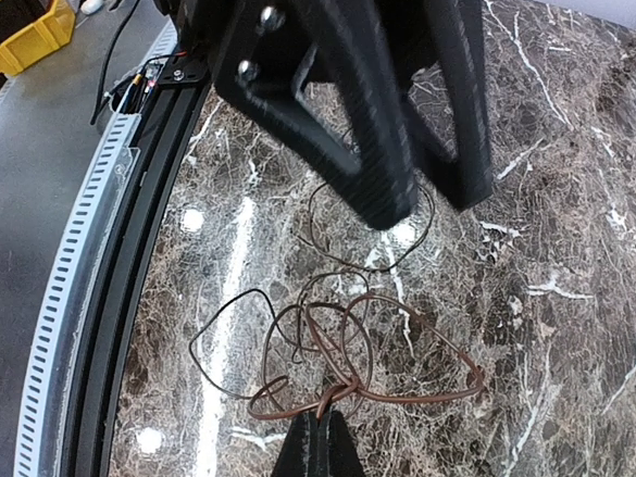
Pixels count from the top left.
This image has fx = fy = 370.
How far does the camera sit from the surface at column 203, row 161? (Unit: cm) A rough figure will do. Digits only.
36

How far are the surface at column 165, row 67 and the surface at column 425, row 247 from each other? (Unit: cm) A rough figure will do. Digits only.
39

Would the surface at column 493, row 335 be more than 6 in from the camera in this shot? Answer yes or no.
yes

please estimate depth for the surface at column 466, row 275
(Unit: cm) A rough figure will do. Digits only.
29

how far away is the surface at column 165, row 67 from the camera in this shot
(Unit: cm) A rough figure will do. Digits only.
43

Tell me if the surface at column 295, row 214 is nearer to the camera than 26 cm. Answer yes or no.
no

